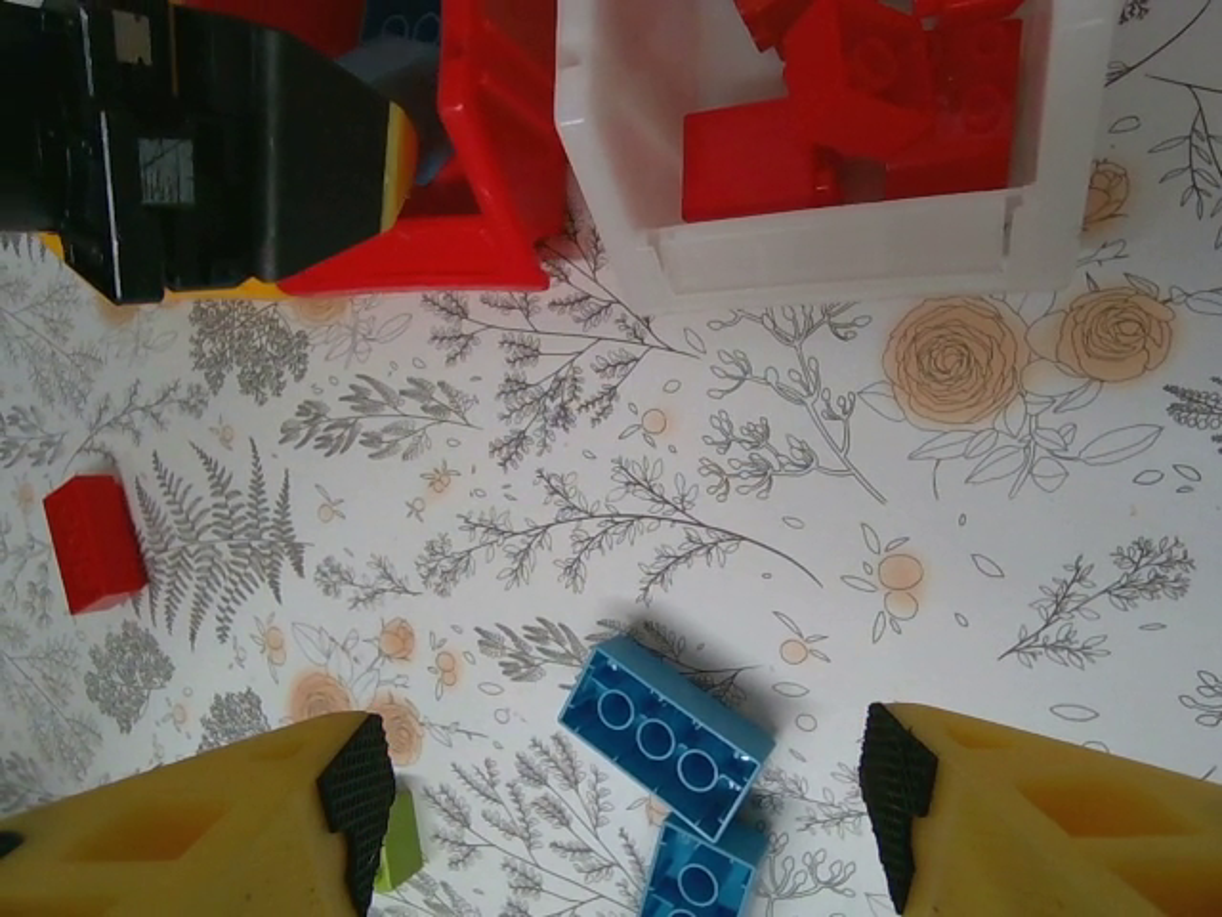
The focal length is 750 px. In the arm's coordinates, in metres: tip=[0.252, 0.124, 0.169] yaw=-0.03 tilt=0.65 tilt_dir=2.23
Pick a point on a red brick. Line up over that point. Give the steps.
Red brick: at (92, 541)
Going straight down, the gripper lands at: (839, 589)
Gap right in the picture: about -0.354 m
Gap up in the picture: about 0.013 m
Picture right, in the arm's axes = (cos(yaw), sin(yaw)) = (cos(-0.03), sin(-0.03)) = (1.000, -0.030)
Picture up, in the arm's axes = (-sin(yaw), cos(yaw)) = (0.030, 1.000)
Move = gap right * picture right + gap up * picture up = -0.354 * (1.000, -0.030) + 0.013 * (0.030, 1.000) = (-0.354, 0.024) m
New position = tip + move = (0.252, 0.124) + (-0.354, 0.024) = (-0.102, 0.148) m
Distance to move = sqrt((-0.354)^2 + 0.024^2) = 0.355 m
Lined up to begin with (within 0.02 m)? 0.355 >= 0.02, so no
